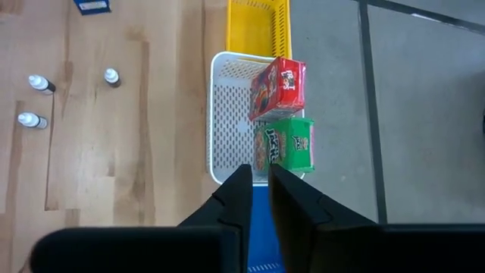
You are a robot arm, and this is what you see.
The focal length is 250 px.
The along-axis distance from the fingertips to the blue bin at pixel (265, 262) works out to 8.8 inches.
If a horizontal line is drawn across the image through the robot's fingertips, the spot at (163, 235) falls below it.
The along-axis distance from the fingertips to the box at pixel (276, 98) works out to 9.5 inches.
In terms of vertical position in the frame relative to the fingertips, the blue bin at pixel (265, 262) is further down.
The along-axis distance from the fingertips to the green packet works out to 8.9 inches.
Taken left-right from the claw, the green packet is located 1.9 inches to the right.
